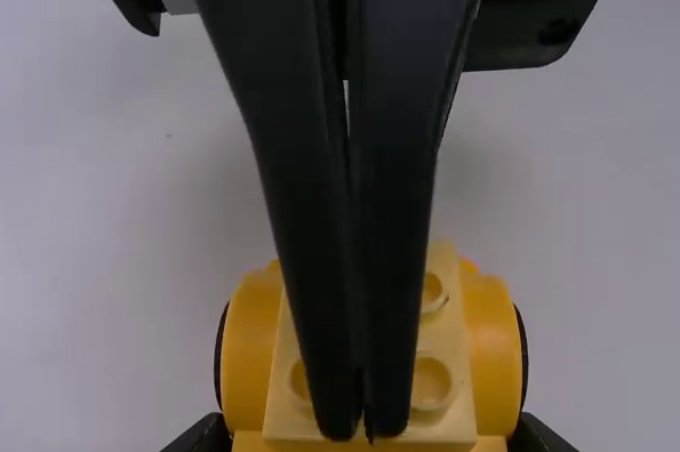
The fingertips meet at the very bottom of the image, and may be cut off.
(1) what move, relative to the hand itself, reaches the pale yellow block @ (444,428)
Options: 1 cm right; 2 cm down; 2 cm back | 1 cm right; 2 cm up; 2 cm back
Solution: 1 cm right; 2 cm up; 2 cm back
